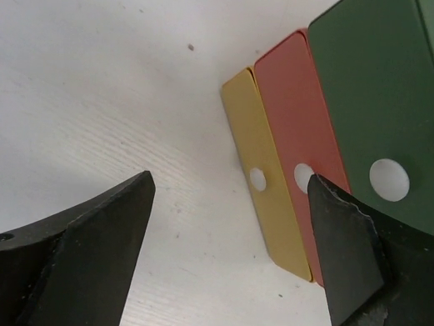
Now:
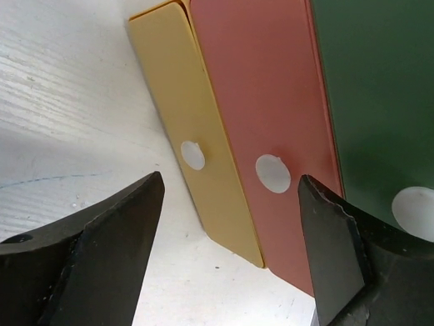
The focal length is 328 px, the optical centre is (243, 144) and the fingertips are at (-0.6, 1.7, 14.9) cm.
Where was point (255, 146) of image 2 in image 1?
[293, 158]
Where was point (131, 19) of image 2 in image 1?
[223, 86]
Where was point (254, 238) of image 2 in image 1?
[304, 254]
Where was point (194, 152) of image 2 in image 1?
[258, 176]
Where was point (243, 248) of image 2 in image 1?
[297, 267]
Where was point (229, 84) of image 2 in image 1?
[277, 117]
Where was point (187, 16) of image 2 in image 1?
[253, 77]
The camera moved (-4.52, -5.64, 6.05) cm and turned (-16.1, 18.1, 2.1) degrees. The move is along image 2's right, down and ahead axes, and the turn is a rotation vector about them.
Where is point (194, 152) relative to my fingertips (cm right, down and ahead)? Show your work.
Match in image 1: (258, 176)
Lens distortion: small
Without the rotation = (258, 176) rotated by (16.1, -18.1, -2.1) degrees = (150, 83)
Disparity in y = 83 − 152 = -69 px
Pixels from centre = 83 − 144 = -61 px
Depth = (focal length × move down − pixels from centre × move ahead) / disparity = (328 × (-5.64) − (-61) × 6.05) / (-69) = (-1849.92 − (-369.05)) / (-69) = -1480.87 / (-69) = 21.5 cm
Right of the camera = (x − centre x) × depth / focal length = (194 − 243) × 21.5 / 328 = -3.2 cm
Down from the camera = (y − centre y) × depth / focal length = (152 − 144) × 21.5 / 328 = 0.5 cm
Offset = (right, down, depth) − fingertips = (-3.2, 0.5, 21.5) − (-0.6, 1.7, 14.9) = (-2.6, -1.2, 6.6) cm
Between the fingers? no
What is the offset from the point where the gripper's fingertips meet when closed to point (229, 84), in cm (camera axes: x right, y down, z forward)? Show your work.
Match in image 1: (277, 117)
Lens distortion: small
Without the rotation = (277, 117) rotated by (16.1, -18.1, -2.1) degrees = (167, 18)
Disparity in y = 18 − 84 = -66 px
Pixels from centre = 18 − 144 = -126 px
Depth = (focal length × move down − pixels from centre × move ahead) / disparity = (328 × (-5.64) − (-126) × 6.05) / (-66) = (-1849.92 − (-762.3)) / (-66) = -1087.62 / (-66) = 16.5 cm
Right of the camera = (x − centre x) × depth / focal length = (229 − 243) × 16.5 / 328 = -0.7 cm
Down from the camera = (y − centre y) × depth / focal length = (84 − 144) × 16.5 / 328 = -3.0 cm
Offset = (right, down, depth) − fingertips = (-0.7, -3.0, 16.5) − (-0.6, 1.7, 14.9) = (-0.1, -4.7, 1.6) cm
Between the fingers? no
